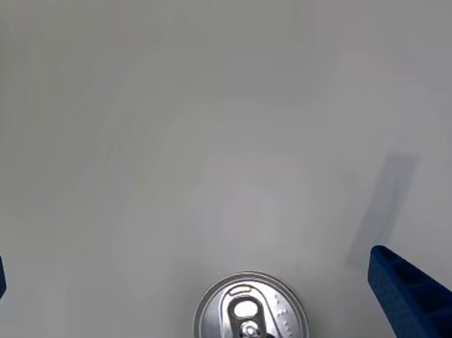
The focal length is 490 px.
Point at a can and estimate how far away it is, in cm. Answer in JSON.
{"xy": [249, 332], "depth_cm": 21.8}
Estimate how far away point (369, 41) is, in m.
0.357
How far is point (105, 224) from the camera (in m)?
0.357
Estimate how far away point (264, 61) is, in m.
0.369
